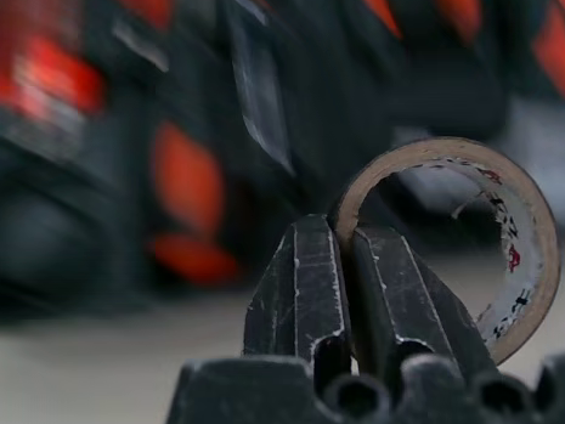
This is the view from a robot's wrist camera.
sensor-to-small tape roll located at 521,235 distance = 105 mm.
